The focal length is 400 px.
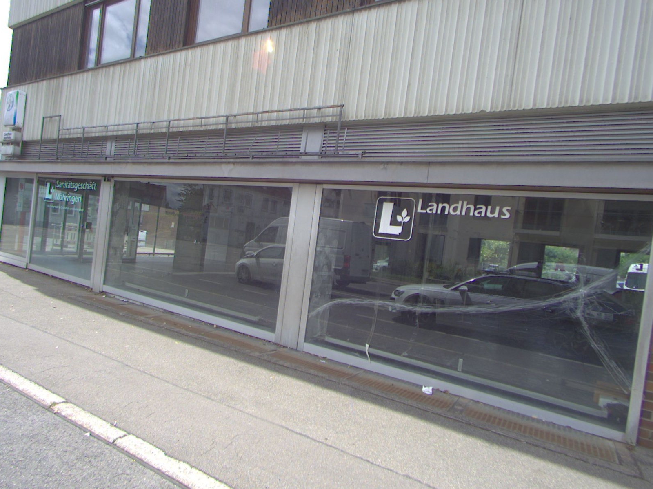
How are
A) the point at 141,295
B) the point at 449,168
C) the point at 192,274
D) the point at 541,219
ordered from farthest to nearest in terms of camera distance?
1. the point at 541,219
2. the point at 192,274
3. the point at 141,295
4. the point at 449,168

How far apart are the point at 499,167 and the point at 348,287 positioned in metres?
10.7

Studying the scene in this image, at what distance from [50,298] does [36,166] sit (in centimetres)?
360

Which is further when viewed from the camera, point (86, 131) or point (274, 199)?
point (274, 199)

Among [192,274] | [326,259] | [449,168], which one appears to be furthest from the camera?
[192,274]

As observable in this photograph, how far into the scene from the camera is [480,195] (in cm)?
457

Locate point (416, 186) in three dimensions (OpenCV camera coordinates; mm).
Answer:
(1075, -664, 4923)

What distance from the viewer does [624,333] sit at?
12.4 meters

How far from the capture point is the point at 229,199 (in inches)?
503

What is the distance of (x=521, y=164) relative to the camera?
13.4ft

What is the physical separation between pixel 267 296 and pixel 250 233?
10.7ft

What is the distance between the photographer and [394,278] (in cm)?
1772

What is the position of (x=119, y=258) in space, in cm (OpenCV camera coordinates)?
(-437, 28, 825)

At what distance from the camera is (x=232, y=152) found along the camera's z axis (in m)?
6.42

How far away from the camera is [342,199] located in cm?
617

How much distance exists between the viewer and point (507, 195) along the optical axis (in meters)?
4.49

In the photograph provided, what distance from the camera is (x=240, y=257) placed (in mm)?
12667

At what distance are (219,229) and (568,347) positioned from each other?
15.5 meters

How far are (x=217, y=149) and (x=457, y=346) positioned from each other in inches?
200

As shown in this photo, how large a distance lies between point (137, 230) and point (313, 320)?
992 cm

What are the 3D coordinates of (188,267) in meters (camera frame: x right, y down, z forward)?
(-4.57, 0.73, 13.04)

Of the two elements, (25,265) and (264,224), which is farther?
(264,224)

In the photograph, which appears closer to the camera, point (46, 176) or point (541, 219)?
point (46, 176)
